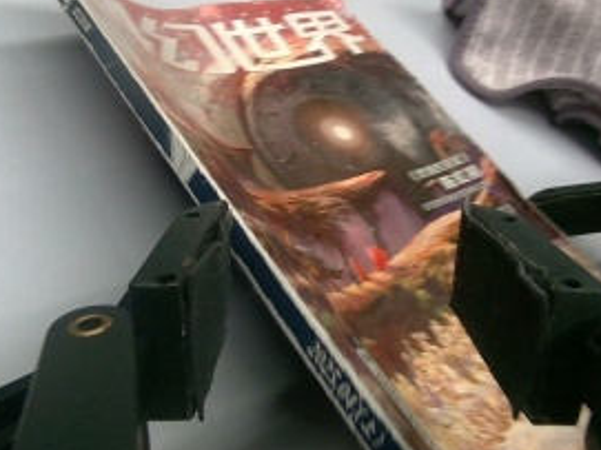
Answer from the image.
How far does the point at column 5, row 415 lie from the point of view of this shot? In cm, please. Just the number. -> 6.5
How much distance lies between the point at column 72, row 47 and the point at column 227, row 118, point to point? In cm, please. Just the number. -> 7.5
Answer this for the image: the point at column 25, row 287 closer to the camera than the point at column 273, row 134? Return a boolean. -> true
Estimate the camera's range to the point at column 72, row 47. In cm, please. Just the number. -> 20.2
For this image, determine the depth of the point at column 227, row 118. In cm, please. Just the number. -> 19.7
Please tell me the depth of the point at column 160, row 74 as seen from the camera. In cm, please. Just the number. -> 19.6
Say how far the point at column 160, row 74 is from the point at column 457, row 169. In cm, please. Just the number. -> 13.8
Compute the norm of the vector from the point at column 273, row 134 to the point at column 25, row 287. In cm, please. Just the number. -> 10.9
